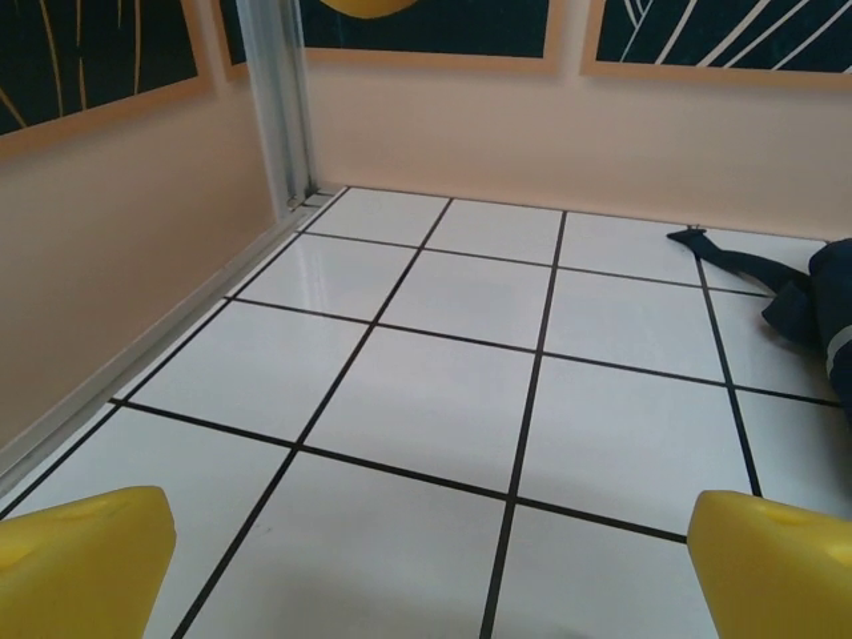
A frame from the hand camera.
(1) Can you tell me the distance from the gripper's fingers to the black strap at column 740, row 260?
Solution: 35.8 centimetres
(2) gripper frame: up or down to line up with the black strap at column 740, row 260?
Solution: down
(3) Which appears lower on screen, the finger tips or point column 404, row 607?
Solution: point column 404, row 607
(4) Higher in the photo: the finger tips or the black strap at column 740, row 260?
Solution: the black strap at column 740, row 260
